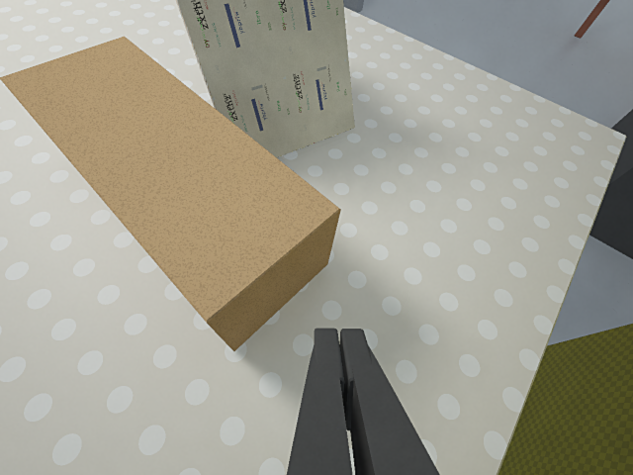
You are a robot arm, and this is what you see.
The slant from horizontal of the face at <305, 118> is 64 deg.
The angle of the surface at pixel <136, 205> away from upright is 90 deg.
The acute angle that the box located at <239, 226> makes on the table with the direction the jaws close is 43 deg.
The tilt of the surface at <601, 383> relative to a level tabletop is 90 deg.
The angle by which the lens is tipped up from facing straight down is 31 deg.
